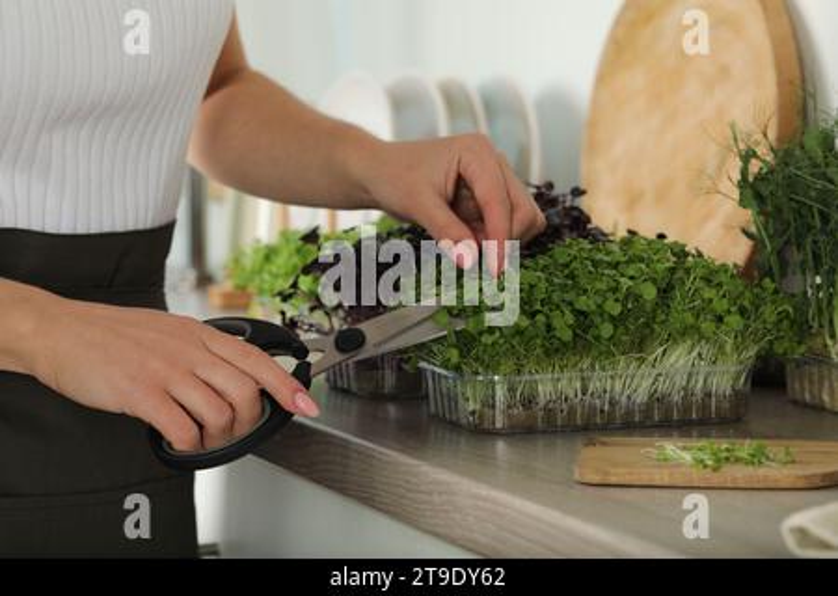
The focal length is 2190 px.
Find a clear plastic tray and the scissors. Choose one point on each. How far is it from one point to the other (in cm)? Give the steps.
Clear plastic tray: at (589, 401), depth ~ 122.4 cm
Scissors: at (306, 369), depth ~ 114.2 cm
Difference across the image ~ 15.5 cm
Depth difference = 122.4 - 114.2 = 8.2 cm
Distance = sqrt(difference across the image**2 + depth difference**2) = sqrt(15.5**2 + 8.2**2) = 17.5 cm
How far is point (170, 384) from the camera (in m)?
1.060
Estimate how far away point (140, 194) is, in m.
1.288
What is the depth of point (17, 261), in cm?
123.4
